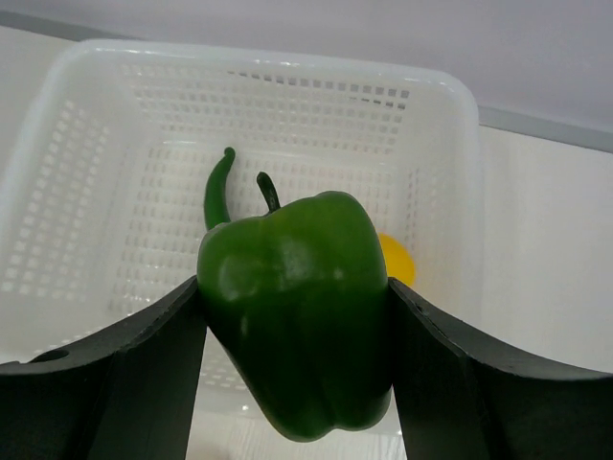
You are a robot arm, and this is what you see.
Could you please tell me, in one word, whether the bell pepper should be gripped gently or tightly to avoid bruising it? Gently
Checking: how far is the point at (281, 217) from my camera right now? ~123 millimeters
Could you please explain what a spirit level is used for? A spirit level is used to check whether a surface is perfectly horizontal or vertical.
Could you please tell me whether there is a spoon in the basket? No, no spoon is visible.
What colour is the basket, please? White
